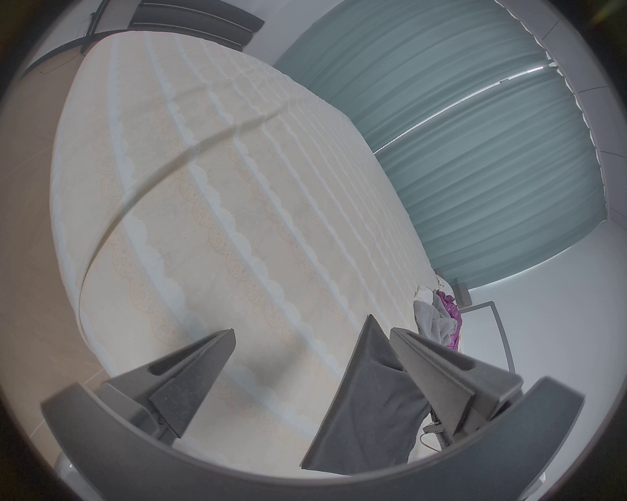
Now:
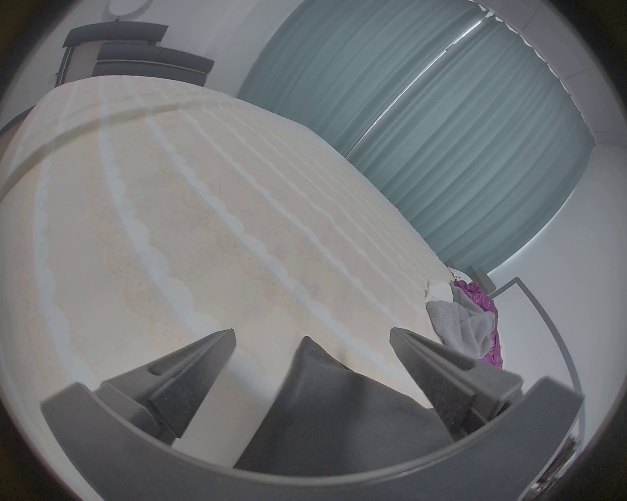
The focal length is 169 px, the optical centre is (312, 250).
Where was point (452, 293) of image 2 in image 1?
[433, 299]
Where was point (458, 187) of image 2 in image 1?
[466, 209]
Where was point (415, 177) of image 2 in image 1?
[431, 188]
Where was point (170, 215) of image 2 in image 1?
[319, 242]
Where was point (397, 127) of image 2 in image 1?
[429, 139]
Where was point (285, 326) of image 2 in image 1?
[362, 302]
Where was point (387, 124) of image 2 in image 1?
[421, 133]
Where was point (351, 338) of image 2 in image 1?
[380, 312]
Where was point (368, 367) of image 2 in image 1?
[385, 327]
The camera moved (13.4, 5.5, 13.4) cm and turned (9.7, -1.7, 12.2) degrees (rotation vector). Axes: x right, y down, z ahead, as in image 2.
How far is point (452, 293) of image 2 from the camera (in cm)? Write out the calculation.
Match in image 1: (433, 299)
Lens distortion: too large to triangulate
Estimated depth ≈ 38.8 cm
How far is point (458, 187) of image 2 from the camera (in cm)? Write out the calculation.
Match in image 1: (466, 209)
Lens distortion: too large to triangulate
Estimated depth ≈ 103.7 cm
